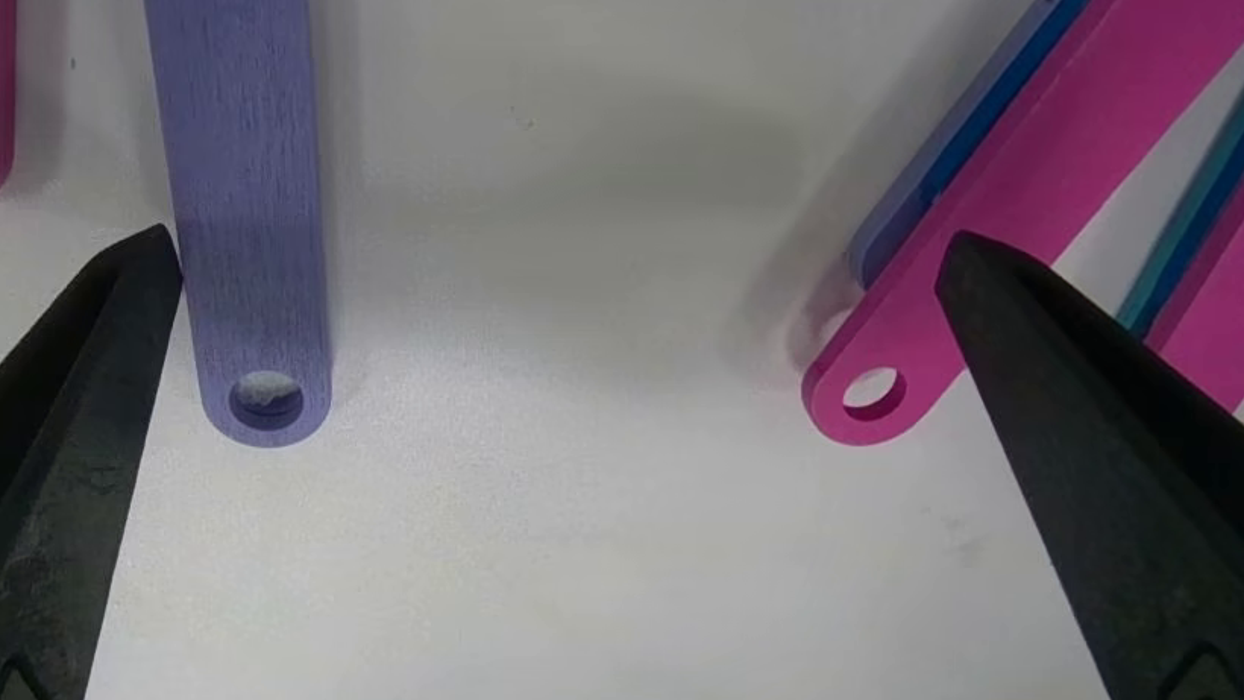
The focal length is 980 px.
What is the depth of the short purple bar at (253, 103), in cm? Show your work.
True size ≈ 1.8 cm
Endpoints: (160, 110), (316, 100)
Size in the image = sqrt((316 - 160)^2 + (110 - 100)^2) = 156 px
Distance = focal length * true size / size in the image = 980 * 1.8 / 156 = 11.3 cm
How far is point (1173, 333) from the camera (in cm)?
14.3
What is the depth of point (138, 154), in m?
0.122
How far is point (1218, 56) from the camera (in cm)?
12.0
